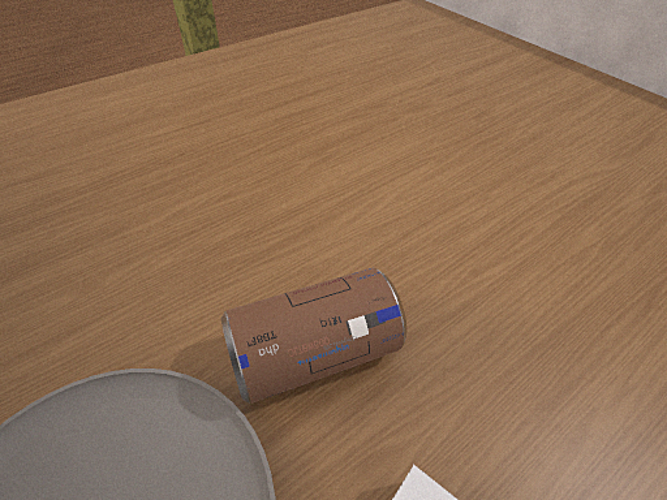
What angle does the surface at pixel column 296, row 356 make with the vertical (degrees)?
approx. 40 deg
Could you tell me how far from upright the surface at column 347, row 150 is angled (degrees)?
approx. 90 deg
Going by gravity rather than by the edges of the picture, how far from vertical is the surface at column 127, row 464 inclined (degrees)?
approx. 90 deg
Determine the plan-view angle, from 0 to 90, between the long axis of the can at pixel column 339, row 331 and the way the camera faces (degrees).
approx. 67 deg
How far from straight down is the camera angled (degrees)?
approx. 42 deg
